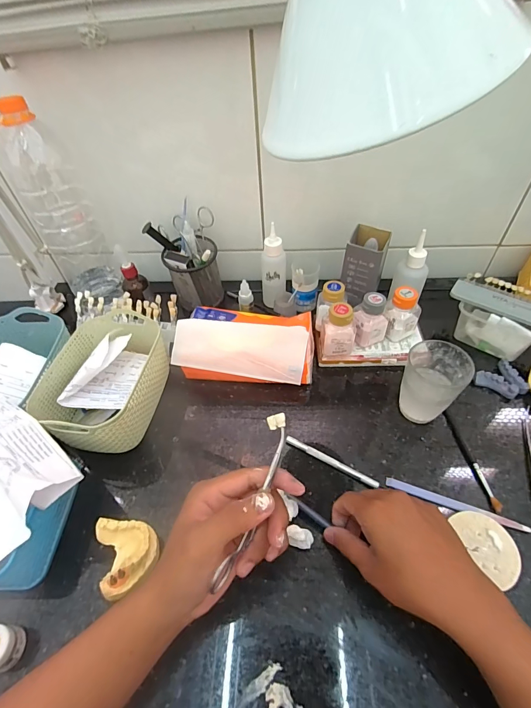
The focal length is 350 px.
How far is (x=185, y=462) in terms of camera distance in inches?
16.76

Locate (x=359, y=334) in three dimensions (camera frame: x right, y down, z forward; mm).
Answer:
(131, -27, 487)

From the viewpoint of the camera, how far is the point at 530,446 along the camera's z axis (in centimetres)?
41.0

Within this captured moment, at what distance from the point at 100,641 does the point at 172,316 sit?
0.370 metres

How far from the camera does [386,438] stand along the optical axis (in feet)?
1.405

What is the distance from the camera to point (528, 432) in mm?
422

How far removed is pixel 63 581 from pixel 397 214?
2.368ft

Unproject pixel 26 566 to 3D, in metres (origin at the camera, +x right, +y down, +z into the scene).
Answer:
(-0.224, 0.199, 0.330)

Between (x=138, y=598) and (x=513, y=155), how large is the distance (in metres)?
0.703

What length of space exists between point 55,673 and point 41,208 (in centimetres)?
50.4

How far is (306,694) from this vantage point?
28.8 cm

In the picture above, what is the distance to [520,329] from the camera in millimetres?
465

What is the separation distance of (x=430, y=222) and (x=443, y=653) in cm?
61.3

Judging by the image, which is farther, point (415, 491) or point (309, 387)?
point (309, 387)

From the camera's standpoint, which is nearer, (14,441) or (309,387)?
(14,441)

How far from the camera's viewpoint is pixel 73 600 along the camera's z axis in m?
0.339

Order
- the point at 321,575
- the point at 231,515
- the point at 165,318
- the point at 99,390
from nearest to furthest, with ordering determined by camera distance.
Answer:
the point at 231,515 → the point at 321,575 → the point at 99,390 → the point at 165,318

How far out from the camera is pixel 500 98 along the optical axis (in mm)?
491

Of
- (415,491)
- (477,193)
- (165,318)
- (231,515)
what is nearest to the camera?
(231,515)

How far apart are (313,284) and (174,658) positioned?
48.5 cm

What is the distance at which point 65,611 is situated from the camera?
13.10 inches

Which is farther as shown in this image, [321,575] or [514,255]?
[514,255]

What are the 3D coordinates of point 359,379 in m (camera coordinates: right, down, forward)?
(0.129, 0.035, 0.486)
